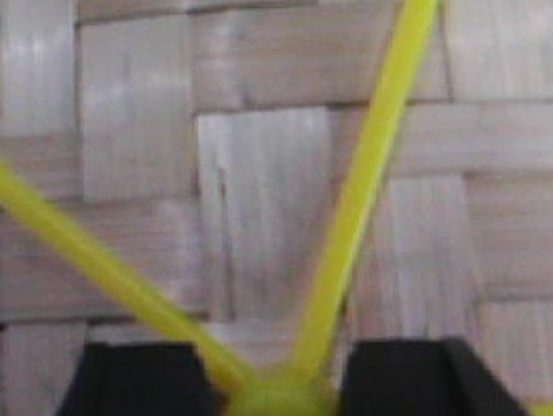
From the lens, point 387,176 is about 0.13 m away.
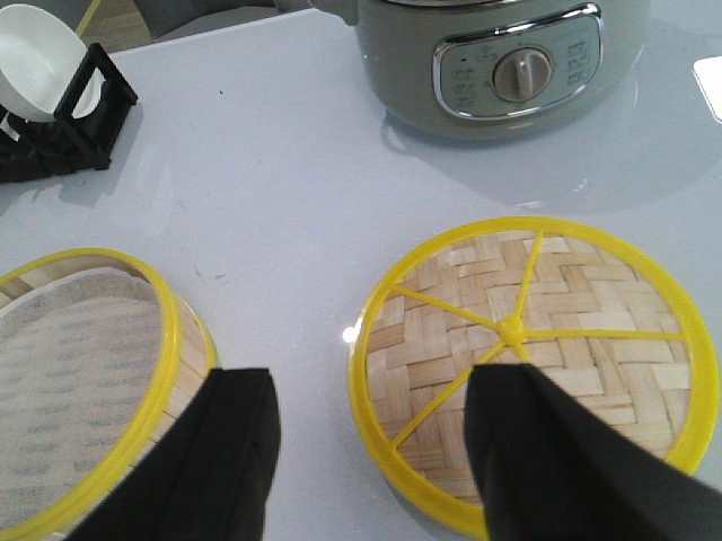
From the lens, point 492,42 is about 0.39 m away.
